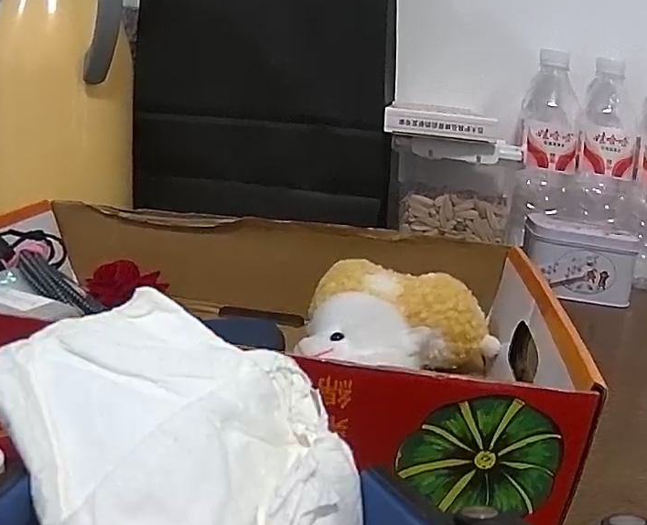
How far off is the black paper bag located at (264, 68) from whoever took this picture?
a. 1031 millimeters
b. 623 millimeters
b. 623 millimeters
Let me check the distance from the black paper bag located at (264, 68) to the white tissue pack located at (190, 469).
a. 2631 millimeters
b. 1204 millimeters
c. 551 millimeters
d. 252 millimeters
c. 551 millimeters
The red cardboard box located at (475, 434) to the yellow thermos located at (59, 85), how far?
a. 212 millimeters
b. 441 millimeters
c. 102 millimeters
b. 441 millimeters
which of the red cardboard box located at (475, 434) and the white tissue pack located at (190, 469) does the camera see from farther away
a. the white tissue pack
b. the red cardboard box
b. the red cardboard box
Please determine how far apart point (233, 164) and the plush toy located at (393, 316) are.
a. 545 millimeters
b. 345 millimeters
b. 345 millimeters
Let me know the depth of the plush toy located at (393, 316).
a. 187 millimeters
b. 344 millimeters
b. 344 millimeters
From where the camera sits, does the yellow thermos located at (59, 85) lie nearer than point (16, 311)?
a. Yes
b. No
b. No
